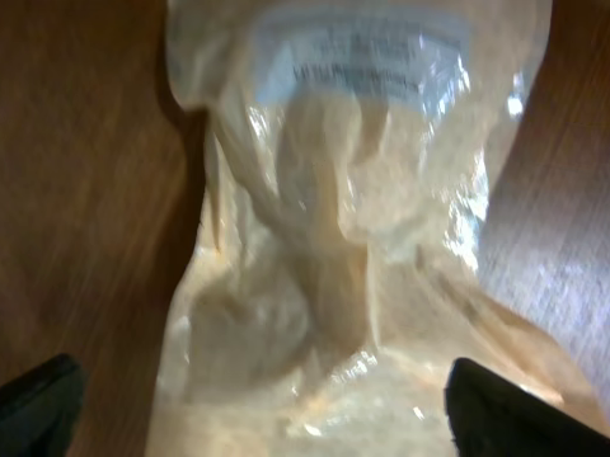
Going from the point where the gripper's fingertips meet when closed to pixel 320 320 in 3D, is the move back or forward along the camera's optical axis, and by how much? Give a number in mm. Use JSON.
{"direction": "forward", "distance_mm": 53}

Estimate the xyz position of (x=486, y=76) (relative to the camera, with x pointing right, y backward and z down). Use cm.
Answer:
(6.8, -16.4, -5.8)

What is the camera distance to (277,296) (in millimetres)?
152

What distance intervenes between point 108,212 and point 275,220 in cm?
6.8

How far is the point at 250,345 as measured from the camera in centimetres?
15.1

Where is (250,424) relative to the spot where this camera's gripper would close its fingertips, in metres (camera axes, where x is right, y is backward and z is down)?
(-0.010, -0.057, 0.039)

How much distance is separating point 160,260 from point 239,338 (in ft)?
0.15

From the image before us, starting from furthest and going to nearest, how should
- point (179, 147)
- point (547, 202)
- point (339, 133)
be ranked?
point (547, 202) > point (179, 147) > point (339, 133)

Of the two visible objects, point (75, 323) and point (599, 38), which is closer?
point (75, 323)

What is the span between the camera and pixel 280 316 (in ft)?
0.49

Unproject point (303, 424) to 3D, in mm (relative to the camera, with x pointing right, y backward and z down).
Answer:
(-1, -151, 72)

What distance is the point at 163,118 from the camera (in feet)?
0.53

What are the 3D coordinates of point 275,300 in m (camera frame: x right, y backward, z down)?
(-0.011, -0.152, 0.027)

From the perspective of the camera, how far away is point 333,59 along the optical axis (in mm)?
141

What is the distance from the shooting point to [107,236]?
0.16 metres

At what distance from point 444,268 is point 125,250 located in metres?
0.13

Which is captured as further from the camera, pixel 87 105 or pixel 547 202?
pixel 547 202

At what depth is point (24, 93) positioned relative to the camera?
153 mm

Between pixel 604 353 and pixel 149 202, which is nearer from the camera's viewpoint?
pixel 149 202

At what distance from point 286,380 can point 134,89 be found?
0.13 m

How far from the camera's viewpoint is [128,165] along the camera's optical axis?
0.16 m

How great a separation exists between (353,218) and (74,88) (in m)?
0.12

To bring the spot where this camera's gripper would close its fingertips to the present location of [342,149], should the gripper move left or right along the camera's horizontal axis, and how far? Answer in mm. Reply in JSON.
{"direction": "right", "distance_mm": 23}

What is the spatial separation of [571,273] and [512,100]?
79mm

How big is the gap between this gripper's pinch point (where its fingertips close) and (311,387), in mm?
56

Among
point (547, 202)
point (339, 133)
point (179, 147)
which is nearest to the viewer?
point (339, 133)

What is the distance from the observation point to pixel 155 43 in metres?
0.16
